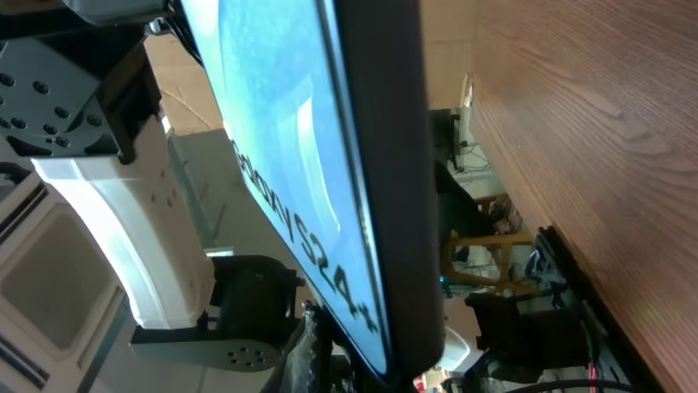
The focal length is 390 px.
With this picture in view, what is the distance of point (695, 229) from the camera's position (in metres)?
0.295

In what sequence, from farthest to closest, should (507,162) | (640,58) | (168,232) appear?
1. (507,162)
2. (640,58)
3. (168,232)

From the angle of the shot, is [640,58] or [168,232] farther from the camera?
[640,58]

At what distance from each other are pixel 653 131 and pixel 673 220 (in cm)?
7.7

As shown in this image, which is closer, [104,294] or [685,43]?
[685,43]

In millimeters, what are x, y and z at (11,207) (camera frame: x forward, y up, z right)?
(1801, -52, -1581)

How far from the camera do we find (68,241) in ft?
6.830

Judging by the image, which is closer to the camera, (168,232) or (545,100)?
(168,232)

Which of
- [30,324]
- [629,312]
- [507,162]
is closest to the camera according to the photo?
[629,312]

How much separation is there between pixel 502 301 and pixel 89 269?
2.444m

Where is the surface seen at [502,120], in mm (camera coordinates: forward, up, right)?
(641, 127, 257)

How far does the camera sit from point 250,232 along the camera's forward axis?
394.8 cm

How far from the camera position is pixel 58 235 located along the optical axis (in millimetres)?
2029

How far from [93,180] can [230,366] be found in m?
0.203

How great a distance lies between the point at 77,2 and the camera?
84 millimetres

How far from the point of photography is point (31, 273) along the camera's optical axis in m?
1.861

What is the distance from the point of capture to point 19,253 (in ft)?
5.949

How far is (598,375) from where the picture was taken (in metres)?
0.402

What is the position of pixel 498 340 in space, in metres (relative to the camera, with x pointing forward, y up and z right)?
(0.402, -0.149, 0.156)

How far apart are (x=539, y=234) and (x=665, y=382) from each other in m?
0.213

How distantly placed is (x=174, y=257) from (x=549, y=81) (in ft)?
1.546

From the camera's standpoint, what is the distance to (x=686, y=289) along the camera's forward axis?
12.15 inches

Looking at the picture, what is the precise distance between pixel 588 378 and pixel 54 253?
7.825 ft
